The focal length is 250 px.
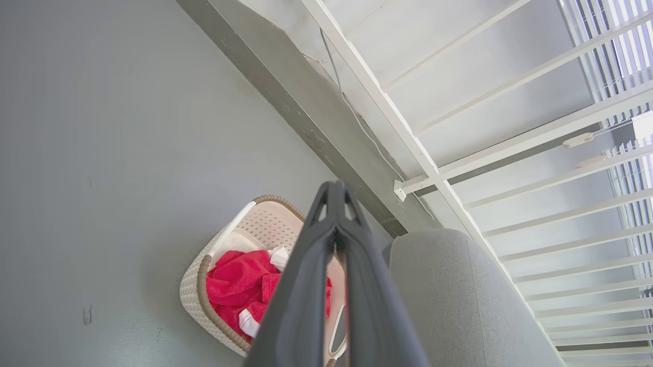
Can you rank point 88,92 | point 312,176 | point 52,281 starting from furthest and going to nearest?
point 312,176 > point 88,92 > point 52,281

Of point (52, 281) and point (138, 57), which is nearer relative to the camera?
point (52, 281)

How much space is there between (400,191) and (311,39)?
0.655 m

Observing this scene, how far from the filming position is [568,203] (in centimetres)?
91.9

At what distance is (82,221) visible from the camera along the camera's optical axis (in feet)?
1.122

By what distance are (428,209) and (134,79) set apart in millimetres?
1186

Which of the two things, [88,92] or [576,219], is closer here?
[88,92]

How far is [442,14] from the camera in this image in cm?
79.3

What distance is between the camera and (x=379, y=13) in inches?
25.30

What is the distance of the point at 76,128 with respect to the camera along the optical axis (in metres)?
0.377

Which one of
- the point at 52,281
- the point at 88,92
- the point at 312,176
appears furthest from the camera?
the point at 312,176

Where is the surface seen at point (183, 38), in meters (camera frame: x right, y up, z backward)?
(-0.348, 0.336, -0.602)

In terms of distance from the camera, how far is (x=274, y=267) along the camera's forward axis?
495mm

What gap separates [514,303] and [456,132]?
0.660 metres

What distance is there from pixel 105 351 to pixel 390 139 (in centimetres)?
106.3

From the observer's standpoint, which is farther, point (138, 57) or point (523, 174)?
point (523, 174)

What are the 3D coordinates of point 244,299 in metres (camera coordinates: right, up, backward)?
(-0.137, -0.212, -0.420)

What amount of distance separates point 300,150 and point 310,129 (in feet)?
0.226

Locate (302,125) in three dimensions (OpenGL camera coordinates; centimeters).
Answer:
(-7.0, 15.2, -76.3)

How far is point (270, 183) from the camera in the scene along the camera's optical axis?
630 millimetres

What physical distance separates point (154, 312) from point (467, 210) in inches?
40.41

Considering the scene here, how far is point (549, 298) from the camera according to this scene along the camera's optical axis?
116.6 cm

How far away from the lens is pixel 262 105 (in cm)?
71.8
